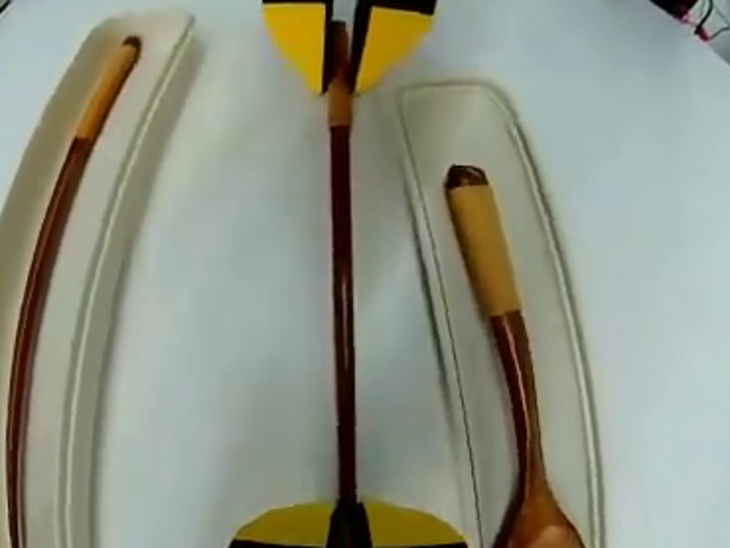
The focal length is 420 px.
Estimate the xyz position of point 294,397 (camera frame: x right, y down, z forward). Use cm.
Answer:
(-2.1, 3.7, 12.1)

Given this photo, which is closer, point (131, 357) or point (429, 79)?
point (131, 357)

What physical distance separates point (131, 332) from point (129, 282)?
0.056 ft

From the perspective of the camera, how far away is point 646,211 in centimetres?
15.8

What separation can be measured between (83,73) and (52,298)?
97 mm

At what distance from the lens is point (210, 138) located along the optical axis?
0.471ft

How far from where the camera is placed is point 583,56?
185 mm

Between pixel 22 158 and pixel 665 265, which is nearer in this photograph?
pixel 22 158

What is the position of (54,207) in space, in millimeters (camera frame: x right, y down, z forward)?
(-114, -28, 122)

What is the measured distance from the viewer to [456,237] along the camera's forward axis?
0.459 ft

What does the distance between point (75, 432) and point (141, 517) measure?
0.118ft

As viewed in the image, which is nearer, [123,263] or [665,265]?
[123,263]

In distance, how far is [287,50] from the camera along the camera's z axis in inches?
4.98

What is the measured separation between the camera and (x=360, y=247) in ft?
0.45

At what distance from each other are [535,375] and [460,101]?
0.367 ft

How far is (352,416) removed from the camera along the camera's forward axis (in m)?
0.12

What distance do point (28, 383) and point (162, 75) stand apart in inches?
5.16

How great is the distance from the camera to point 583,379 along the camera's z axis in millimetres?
131

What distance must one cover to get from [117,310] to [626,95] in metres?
0.26

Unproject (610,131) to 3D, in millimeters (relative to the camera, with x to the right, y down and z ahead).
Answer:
(119, -72, 169)

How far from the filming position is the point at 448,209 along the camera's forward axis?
0.471ft
